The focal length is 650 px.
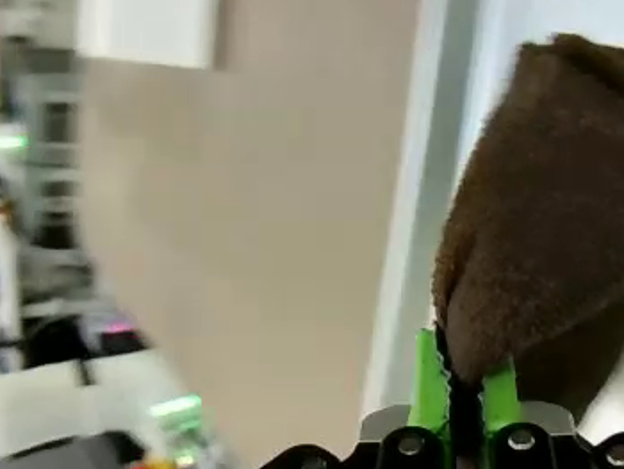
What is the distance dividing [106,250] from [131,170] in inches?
6.88

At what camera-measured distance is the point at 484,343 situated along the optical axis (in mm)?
122

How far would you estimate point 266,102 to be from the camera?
0.485 m

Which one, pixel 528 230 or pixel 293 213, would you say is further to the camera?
pixel 293 213

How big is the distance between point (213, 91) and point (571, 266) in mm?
475

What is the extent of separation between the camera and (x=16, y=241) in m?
2.195

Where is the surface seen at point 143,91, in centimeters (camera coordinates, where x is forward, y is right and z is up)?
(70.3, -19.0, 15.8)

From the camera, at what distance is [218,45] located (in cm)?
54.0

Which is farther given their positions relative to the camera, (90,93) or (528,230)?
(90,93)

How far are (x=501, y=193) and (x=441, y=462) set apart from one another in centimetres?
5.9

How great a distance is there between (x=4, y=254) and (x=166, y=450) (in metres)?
1.567

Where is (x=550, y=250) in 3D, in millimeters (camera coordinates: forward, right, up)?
(125, 48, -4)

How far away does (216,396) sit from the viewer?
2.025 feet

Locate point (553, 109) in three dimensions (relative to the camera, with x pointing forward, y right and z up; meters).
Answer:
(0.137, 0.054, 0.027)

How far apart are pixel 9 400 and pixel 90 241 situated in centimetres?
27.2

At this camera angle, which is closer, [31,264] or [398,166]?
[398,166]

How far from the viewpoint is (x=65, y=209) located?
2.247 m

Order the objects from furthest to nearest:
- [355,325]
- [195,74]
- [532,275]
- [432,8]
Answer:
1. [195,74]
2. [355,325]
3. [432,8]
4. [532,275]

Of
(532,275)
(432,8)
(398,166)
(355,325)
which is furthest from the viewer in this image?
(355,325)

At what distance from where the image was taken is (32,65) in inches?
83.50

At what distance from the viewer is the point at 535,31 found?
283 mm

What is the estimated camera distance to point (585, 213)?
12.6 centimetres

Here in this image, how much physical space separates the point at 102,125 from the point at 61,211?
153.0cm
